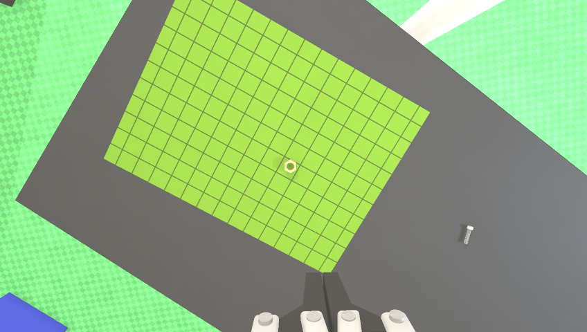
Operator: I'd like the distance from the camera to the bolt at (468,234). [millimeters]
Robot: 438 mm
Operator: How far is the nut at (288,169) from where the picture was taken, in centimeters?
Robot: 42.2 cm
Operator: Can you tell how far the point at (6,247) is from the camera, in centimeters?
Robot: 126.0 cm
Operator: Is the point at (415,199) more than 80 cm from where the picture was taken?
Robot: nope
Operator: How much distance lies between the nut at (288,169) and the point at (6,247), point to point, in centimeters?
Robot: 149.1 cm
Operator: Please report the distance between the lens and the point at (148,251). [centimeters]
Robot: 45.3 cm
